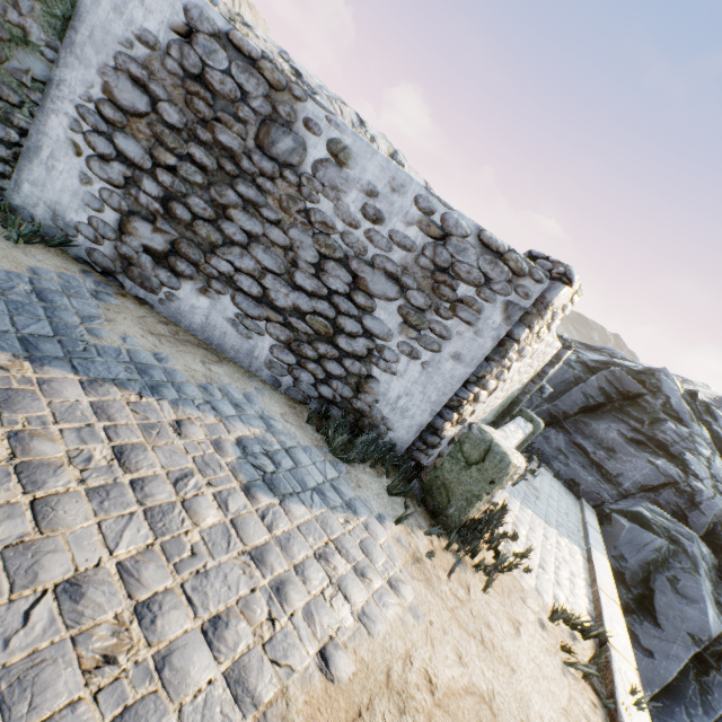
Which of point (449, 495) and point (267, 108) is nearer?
point (267, 108)

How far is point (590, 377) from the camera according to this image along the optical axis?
13.7 metres

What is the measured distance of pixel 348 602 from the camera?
8.51ft

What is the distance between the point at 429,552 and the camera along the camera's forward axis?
3529 millimetres

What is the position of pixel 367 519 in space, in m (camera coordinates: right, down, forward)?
(0.06, 1.55, 3.53)

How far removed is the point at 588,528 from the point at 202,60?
10203mm

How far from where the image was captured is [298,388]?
4590 mm

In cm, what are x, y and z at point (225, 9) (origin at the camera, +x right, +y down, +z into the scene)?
(-422, -1091, 1120)

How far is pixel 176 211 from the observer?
13.1 ft

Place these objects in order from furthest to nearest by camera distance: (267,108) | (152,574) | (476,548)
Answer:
(476,548) → (267,108) → (152,574)

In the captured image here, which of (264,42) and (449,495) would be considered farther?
(264,42)

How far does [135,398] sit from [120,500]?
101 centimetres

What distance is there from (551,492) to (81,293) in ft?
33.0

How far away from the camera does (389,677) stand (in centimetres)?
232

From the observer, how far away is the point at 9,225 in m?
3.74

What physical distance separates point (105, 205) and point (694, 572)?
1289cm

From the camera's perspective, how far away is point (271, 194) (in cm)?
393

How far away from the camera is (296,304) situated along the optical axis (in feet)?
14.0

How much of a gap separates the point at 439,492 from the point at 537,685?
5.98 ft

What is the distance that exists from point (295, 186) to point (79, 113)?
2.31m

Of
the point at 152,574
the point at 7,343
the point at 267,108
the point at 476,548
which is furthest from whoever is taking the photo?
the point at 476,548

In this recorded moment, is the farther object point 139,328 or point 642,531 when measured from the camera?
point 642,531

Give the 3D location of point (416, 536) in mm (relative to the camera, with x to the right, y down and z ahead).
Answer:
(590, 1853, 3812)
